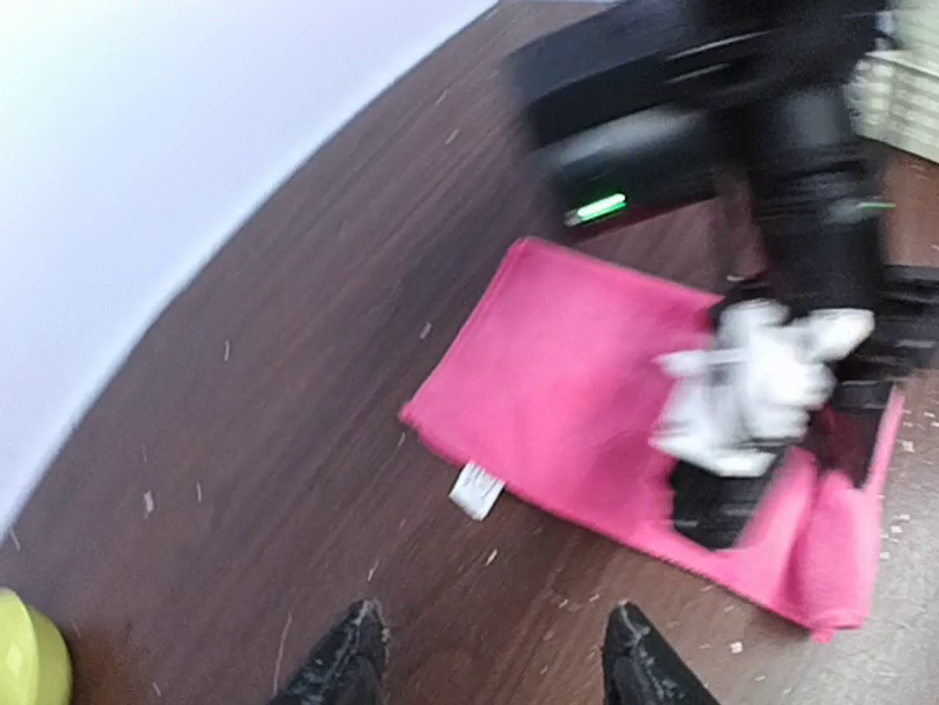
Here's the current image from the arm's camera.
- Given a maximum fingertip travel of 18 inches, is the small white label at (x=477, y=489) out of reach of the gripper?
- No.
- What lateral direction in this image must the pink towel at (x=549, y=388) travel to become aligned with the gripper?
- Left.
